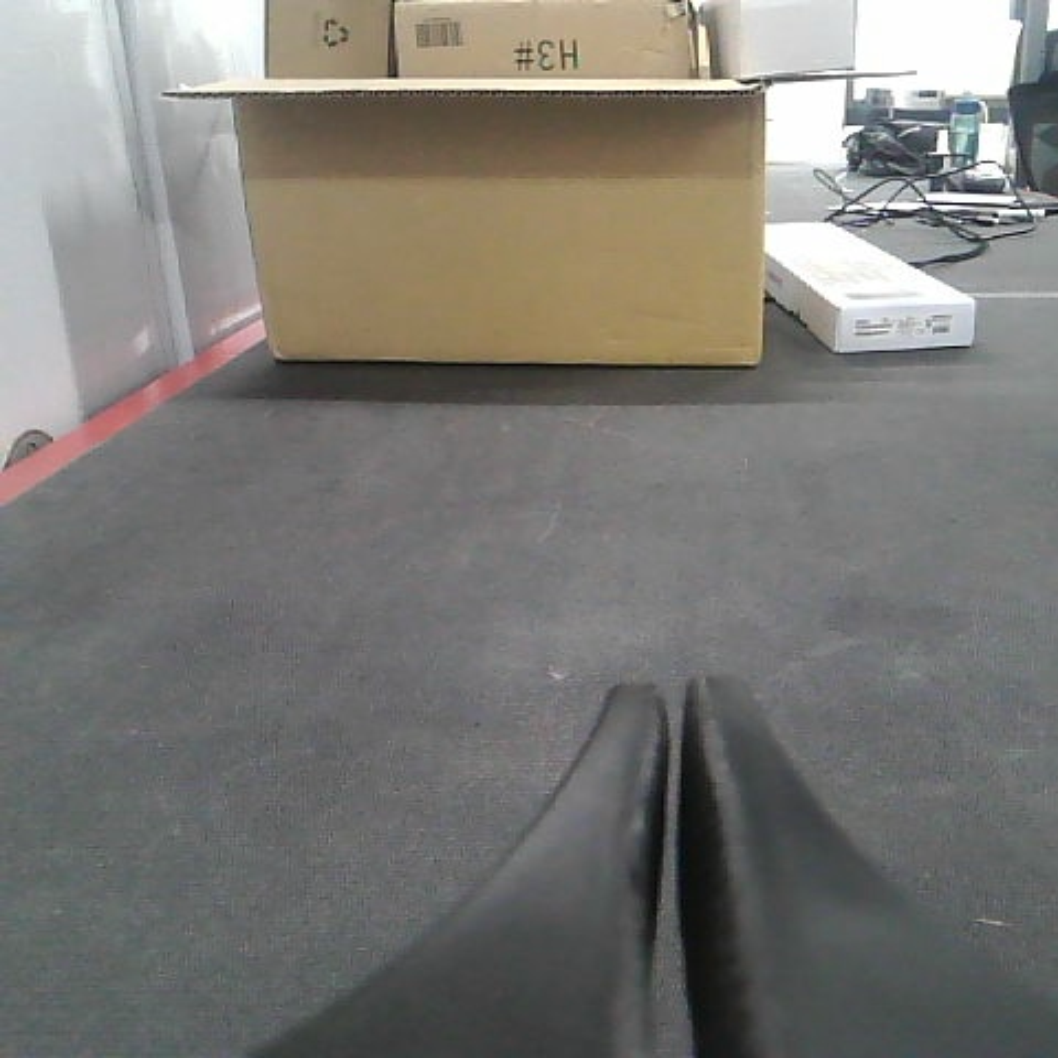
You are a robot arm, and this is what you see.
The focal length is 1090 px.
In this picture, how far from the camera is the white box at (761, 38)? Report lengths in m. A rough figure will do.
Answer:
Somewhere near 0.82m.
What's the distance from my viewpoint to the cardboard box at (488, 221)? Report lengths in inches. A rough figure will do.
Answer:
It's 36in away.
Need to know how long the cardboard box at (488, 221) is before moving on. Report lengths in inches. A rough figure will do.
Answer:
I'd put the cardboard box at (488, 221) at 17in.
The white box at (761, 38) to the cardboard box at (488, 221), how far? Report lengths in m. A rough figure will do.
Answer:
0.27m
